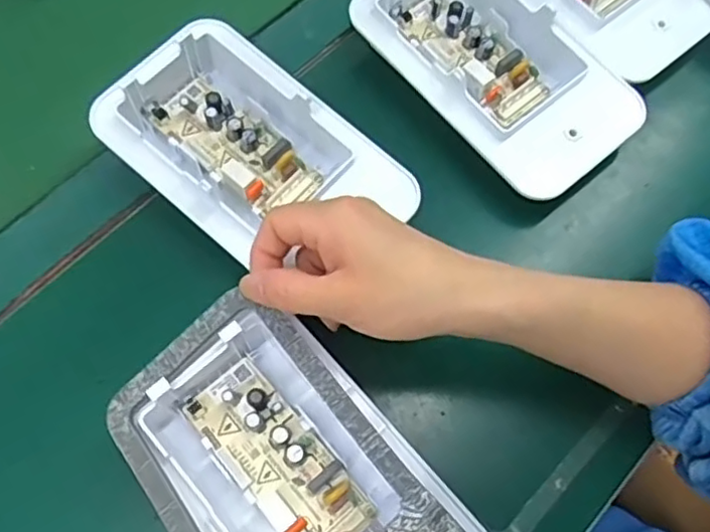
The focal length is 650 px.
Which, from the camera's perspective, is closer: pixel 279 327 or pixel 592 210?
pixel 279 327

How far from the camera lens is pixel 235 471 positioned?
31.0 cm

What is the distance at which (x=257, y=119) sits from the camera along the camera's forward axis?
387 millimetres

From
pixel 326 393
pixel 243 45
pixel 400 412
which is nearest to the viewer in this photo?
pixel 326 393

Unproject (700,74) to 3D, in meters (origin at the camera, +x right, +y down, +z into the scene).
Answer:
(0.227, -0.125, 0.423)

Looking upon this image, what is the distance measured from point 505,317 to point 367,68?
205 millimetres

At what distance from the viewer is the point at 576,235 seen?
381 mm

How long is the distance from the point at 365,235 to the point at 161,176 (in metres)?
0.14

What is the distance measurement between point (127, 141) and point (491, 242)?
21.5 centimetres

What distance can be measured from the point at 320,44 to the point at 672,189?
0.24 metres

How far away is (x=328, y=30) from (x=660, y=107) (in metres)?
0.22

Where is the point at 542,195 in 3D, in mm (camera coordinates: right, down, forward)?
(106, -40, 365)

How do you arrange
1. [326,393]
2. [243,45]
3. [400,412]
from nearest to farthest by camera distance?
1. [326,393]
2. [243,45]
3. [400,412]

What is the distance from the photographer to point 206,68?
402mm

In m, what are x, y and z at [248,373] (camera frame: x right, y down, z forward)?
(-0.055, 0.056, 0.334)

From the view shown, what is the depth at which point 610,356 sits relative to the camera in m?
0.30

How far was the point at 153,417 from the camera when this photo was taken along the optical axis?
0.33 metres

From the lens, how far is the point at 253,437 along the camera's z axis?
0.32m

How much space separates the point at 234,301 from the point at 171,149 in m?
0.12

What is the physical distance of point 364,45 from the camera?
40.6 centimetres

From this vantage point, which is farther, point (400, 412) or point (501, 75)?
point (400, 412)

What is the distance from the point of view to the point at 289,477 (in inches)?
12.40
